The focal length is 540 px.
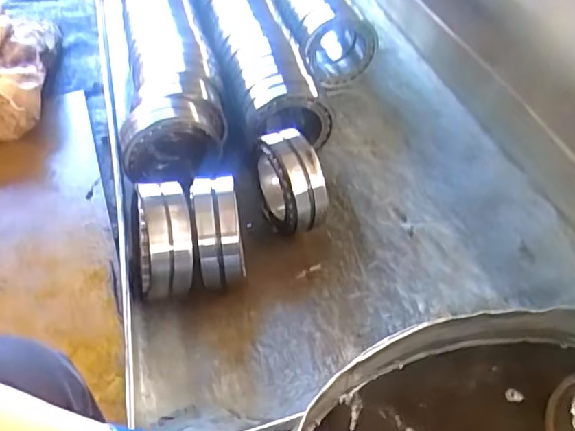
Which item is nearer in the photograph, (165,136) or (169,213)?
(169,213)

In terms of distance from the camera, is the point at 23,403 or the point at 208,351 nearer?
the point at 23,403

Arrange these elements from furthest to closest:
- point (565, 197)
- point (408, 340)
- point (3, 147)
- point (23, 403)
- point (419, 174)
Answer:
1. point (3, 147)
2. point (419, 174)
3. point (565, 197)
4. point (408, 340)
5. point (23, 403)

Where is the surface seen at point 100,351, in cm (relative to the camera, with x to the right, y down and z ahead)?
(-29.8, 21.7, 86.4)

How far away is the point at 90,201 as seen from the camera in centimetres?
107.9

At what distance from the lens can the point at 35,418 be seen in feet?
1.02

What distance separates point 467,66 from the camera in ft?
3.55

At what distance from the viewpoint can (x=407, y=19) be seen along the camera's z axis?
1272 millimetres

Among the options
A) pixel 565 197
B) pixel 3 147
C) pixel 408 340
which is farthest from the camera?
pixel 3 147

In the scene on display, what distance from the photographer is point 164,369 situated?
72.4cm

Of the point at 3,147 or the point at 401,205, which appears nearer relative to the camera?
the point at 401,205

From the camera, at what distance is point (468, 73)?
1.07 meters

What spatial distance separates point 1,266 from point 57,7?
0.97 m

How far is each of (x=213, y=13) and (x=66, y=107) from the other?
0.40 m

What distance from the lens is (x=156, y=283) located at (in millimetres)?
724

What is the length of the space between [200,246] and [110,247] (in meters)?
0.32

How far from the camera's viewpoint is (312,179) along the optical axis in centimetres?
81.2

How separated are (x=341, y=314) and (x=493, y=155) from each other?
16.82 inches

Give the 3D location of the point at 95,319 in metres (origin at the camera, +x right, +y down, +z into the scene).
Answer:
(-0.323, 0.175, 0.913)

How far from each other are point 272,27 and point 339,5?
155 millimetres

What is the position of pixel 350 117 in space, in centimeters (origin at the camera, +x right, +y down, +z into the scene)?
(12.7, -19.6, 108.6)

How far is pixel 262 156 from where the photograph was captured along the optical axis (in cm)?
82.3

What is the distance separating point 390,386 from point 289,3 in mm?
856
